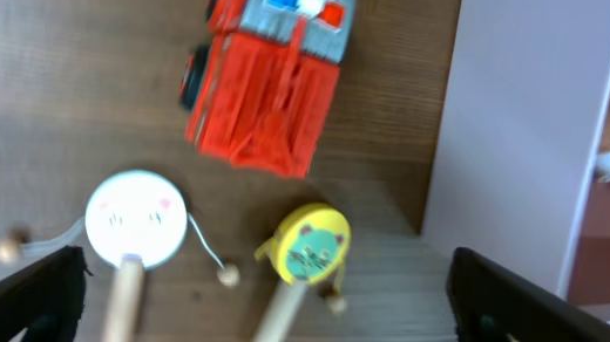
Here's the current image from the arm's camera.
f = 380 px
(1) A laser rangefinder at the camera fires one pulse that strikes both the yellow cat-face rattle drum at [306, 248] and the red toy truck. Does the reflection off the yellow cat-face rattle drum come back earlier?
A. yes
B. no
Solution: B.
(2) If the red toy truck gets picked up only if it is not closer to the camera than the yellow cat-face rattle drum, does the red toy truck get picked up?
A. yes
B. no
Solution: B.
